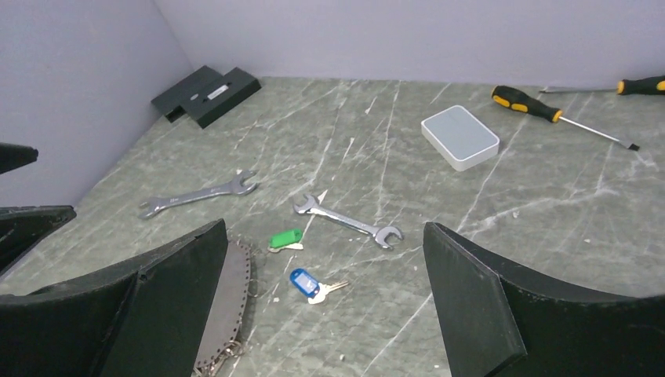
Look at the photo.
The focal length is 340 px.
lateral delta fingertips to the blue-tagged key located at (306, 283)
[mm]
36 millimetres to the left
from the fingertips, is the green-tagged key located at (287, 237) under 260 millimetres away
True or false?
false
Give me the depth of the blue-tagged key located at (306, 283). [mm]
429 millimetres
In the direction the gripper is pointing, how far off is the pale plastic box located at (465, 141) in mm?
279 millimetres
Tell me which way, left or right, the TCP should go for the pale plastic box located at (465, 141).
right
